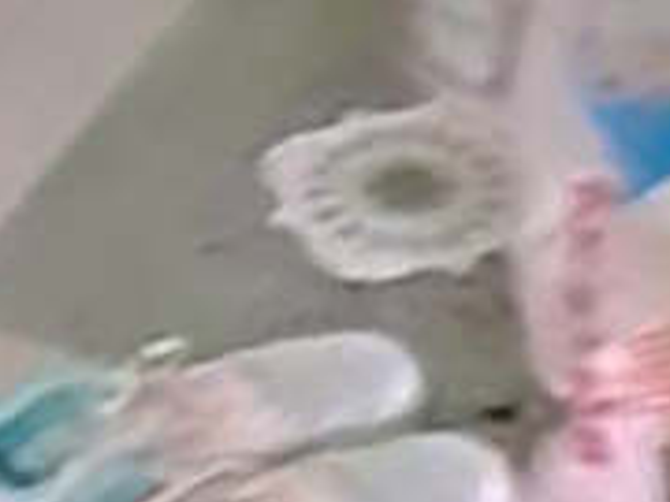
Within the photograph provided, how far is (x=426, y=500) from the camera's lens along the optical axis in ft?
3.690

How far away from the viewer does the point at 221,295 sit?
141.7cm

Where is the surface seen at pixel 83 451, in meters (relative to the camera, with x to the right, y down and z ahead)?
(-0.121, 0.097, 1.106)

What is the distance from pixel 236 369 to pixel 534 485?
171 mm

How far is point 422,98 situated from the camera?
148.9cm

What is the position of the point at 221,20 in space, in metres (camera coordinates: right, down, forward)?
(-0.077, -0.157, 1.568)

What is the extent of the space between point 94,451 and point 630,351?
260 millimetres

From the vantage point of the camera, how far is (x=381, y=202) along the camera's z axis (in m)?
1.433

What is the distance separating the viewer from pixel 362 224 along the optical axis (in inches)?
55.47

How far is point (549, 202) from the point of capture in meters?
1.121

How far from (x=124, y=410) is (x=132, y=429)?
1.0 centimetres

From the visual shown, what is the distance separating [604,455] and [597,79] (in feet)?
0.588

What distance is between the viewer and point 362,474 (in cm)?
114.3

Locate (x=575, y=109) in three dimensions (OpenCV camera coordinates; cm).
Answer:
(11.4, -6.7, 111.6)

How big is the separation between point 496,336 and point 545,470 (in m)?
0.226

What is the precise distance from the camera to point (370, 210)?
141.7 centimetres

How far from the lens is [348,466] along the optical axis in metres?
1.149
